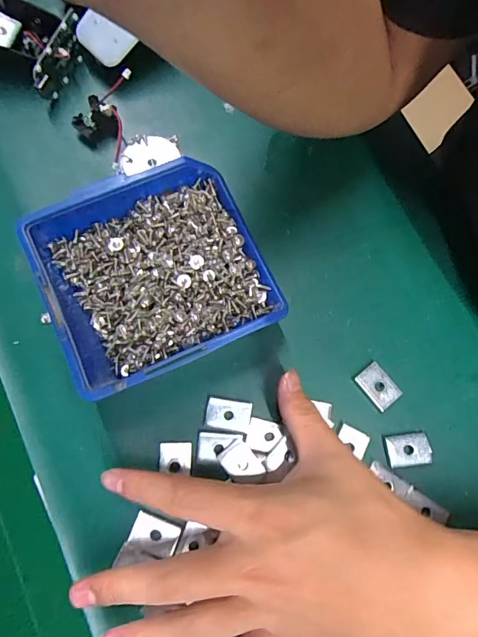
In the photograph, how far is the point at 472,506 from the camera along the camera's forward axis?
0.261m

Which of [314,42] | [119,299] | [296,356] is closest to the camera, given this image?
[314,42]

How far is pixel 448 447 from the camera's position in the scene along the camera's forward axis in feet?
0.886

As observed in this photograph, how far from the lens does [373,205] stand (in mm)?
312

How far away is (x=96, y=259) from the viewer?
253mm

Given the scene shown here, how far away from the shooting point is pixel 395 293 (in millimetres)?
295

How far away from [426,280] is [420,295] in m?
0.012

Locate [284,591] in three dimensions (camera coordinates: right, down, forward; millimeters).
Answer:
(21, 126, 191)

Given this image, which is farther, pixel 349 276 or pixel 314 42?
pixel 349 276

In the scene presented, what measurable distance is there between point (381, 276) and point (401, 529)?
168 millimetres

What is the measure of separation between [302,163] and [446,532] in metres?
0.257

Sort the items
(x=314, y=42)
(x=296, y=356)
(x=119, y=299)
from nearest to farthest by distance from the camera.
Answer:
(x=314, y=42), (x=119, y=299), (x=296, y=356)

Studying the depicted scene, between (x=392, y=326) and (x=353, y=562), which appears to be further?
(x=392, y=326)

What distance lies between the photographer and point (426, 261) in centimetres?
30.0

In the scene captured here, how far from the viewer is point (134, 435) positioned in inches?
10.38

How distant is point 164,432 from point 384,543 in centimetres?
14.1

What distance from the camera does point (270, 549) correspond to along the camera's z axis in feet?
0.630

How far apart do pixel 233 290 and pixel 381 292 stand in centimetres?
11.5

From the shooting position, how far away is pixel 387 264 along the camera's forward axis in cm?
29.9

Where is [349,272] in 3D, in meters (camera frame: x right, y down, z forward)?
(0.080, -0.033, 0.298)

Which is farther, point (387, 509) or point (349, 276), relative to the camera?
point (349, 276)

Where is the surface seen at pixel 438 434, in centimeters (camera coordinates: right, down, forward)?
(13.0, 7.6, 27.1)

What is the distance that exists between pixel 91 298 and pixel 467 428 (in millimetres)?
256
